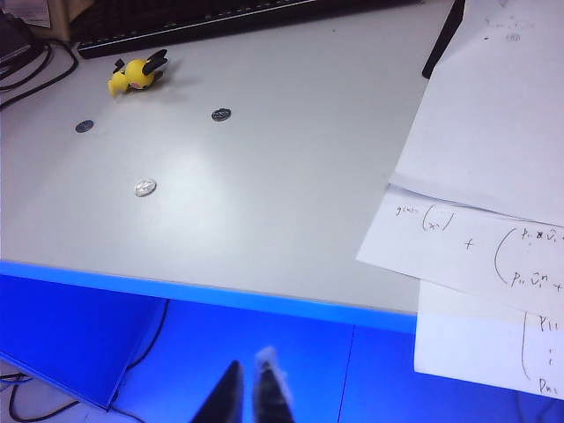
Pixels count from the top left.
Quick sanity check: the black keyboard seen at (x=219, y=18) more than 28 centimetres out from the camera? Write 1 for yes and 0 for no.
1
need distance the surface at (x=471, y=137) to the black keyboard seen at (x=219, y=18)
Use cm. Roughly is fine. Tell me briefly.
33 centimetres
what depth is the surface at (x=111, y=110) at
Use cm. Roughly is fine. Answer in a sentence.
It's 43 centimetres away.
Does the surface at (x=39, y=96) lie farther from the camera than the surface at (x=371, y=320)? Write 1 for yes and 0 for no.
1
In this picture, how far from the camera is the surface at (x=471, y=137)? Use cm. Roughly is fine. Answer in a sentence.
I'd estimate 30 centimetres.
